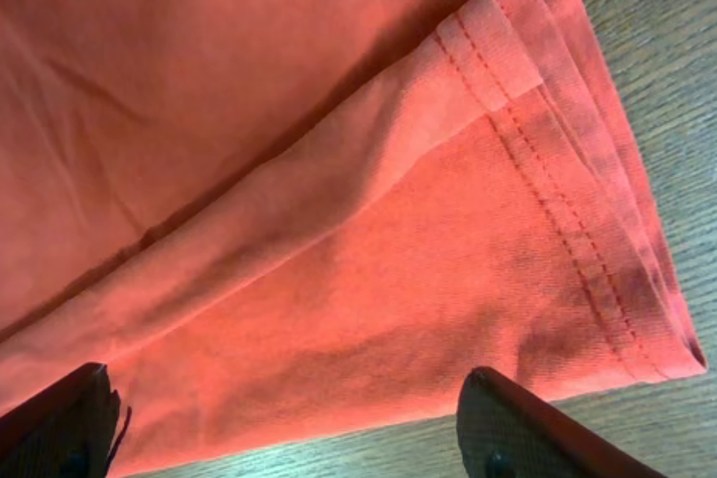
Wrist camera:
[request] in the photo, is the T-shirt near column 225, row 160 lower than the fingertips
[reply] No.
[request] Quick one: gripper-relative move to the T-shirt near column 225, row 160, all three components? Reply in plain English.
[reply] 0.021 meters to the left, 0.014 meters up and 0.091 meters forward in the gripper frame.
